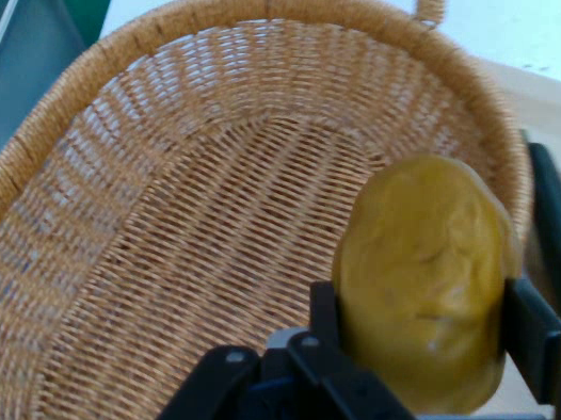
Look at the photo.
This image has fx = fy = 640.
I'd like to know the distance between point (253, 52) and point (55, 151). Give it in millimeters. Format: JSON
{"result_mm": 137}
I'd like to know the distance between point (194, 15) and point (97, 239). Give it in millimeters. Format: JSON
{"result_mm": 147}
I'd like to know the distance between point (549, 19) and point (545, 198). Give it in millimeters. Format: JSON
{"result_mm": 188}
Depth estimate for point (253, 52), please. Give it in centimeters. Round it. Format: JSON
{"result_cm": 42}
